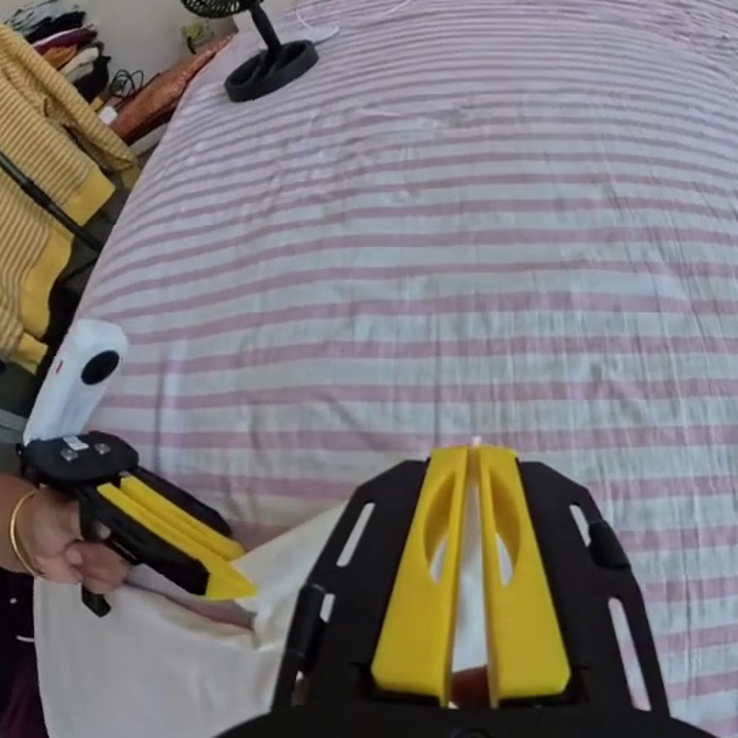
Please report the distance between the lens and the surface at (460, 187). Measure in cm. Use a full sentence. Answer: From where the picture was taken, the surface at (460, 187) is about 40.8 centimetres away.
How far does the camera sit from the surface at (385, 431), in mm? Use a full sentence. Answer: The surface at (385, 431) sits 320 millimetres from the camera.
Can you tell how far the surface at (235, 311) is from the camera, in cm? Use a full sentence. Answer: Along the camera's viewing axis, the surface at (235, 311) is 44.0 centimetres out.
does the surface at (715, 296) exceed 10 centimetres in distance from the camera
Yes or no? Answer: Yes
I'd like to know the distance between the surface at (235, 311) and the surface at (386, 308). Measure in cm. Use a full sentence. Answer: Measured in 3D, the distance from the surface at (235, 311) to the surface at (386, 308) is 18.4 centimetres.
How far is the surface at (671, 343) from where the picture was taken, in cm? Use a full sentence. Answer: Seen from the camera, the surface at (671, 343) lies at a depth of 26.5 centimetres.
